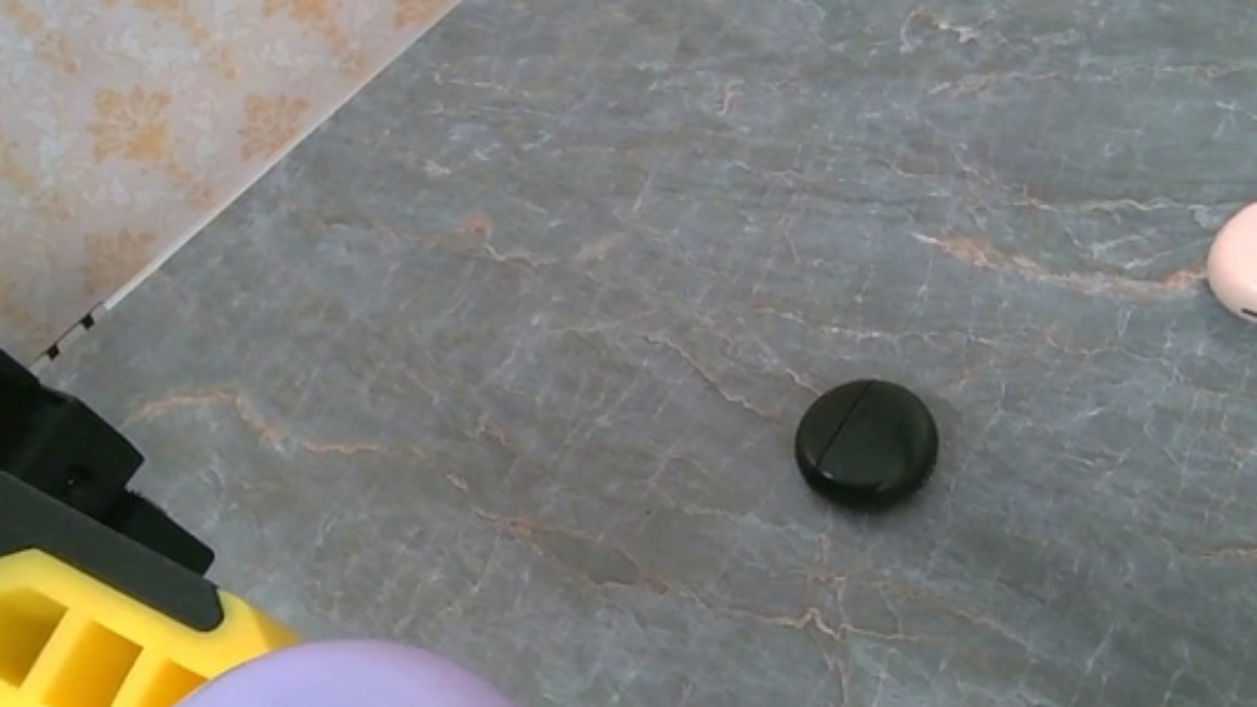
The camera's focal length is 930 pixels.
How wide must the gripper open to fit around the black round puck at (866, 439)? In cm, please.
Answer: Best guess: 4.8cm.
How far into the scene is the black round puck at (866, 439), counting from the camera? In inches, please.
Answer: The black round puck at (866, 439) sits about 12.7in away.
